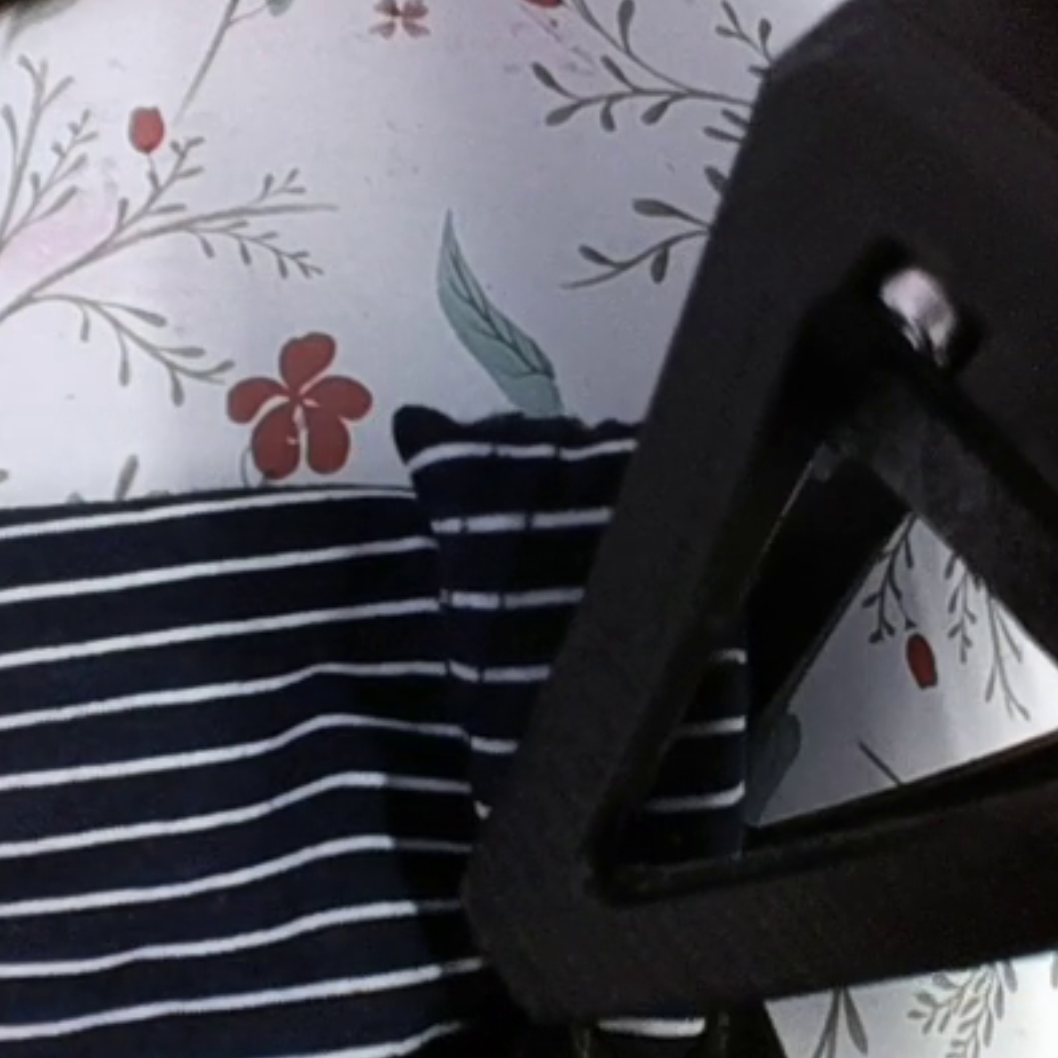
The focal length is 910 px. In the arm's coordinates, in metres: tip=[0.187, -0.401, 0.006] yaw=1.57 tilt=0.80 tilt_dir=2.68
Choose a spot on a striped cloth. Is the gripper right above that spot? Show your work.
Striped cloth: at (151, 767)
Spot straight below the gripper: (613, 963)
Error right in the picture: about -0.054 m
Error up in the picture: about 0.023 m
Picture right, in the arm's axes = (cos(yaw), sin(yaw)) = (cos(1.57), sin(1.57)) = (0.001, 1.000)
Picture up, in the arm's axes = (-sin(yaw), cos(yaw)) = (-1.000, 0.001)
Move = error right * picture right + error up * picture up = -0.054 * (0.001, 1.000) + 0.023 * (-1.000, 0.001) = (-0.023, -0.054) m
Target = tip + move = (0.187, -0.401) + (-0.023, -0.054) = (0.164, -0.455) m
Distance to move = sqrt((-0.023)^2 + (-0.054)^2) = 0.059 m
Lined up (within 0.02 m)? 0.059 >= 0.02, so no
